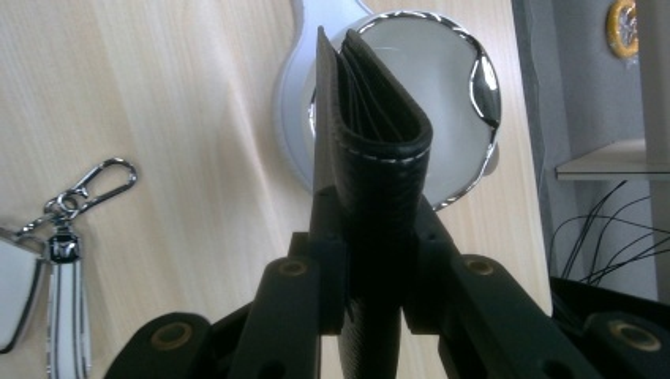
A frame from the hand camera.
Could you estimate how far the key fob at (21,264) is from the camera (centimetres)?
The camera is 19.3 centimetres from the key fob at (21,264).
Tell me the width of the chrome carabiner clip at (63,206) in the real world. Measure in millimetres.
Close to 19 millimetres.
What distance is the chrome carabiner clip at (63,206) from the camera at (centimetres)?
The chrome carabiner clip at (63,206) sits about 21.0 centimetres away.
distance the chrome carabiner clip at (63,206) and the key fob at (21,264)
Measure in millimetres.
Estimated: 38 millimetres.
